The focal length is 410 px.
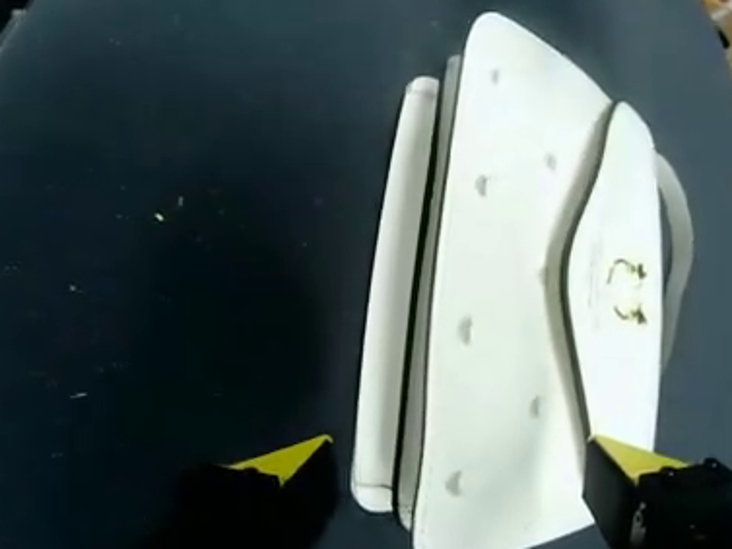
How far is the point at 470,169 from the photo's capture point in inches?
5.01

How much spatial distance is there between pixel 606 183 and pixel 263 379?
158 mm

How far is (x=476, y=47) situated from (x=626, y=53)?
23.9cm

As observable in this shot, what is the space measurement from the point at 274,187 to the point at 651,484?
0.522ft

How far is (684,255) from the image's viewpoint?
24.1 cm

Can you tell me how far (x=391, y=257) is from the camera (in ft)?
0.564

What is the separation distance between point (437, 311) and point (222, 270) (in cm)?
8.4

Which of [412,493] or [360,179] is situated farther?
[360,179]

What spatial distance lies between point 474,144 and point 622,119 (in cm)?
9.4

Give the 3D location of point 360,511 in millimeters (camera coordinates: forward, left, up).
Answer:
(151, 7, -97)

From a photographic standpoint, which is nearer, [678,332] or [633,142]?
[633,142]

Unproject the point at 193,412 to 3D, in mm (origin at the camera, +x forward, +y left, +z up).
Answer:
(139, 67, -49)

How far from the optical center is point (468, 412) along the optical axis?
114 millimetres

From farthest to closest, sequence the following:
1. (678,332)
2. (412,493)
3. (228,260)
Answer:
(678,332) → (228,260) → (412,493)

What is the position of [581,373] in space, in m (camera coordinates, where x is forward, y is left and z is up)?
(0.126, -0.074, -0.035)

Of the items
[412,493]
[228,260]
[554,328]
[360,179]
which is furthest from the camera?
[360,179]

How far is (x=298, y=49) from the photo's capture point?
0.570 feet

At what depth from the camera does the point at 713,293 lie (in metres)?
0.255

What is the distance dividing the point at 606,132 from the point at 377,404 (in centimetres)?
15.5

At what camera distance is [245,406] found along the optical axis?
14.6 centimetres

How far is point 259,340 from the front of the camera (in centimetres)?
15.2

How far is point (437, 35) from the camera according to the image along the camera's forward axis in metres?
0.199

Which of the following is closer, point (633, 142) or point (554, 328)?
point (554, 328)
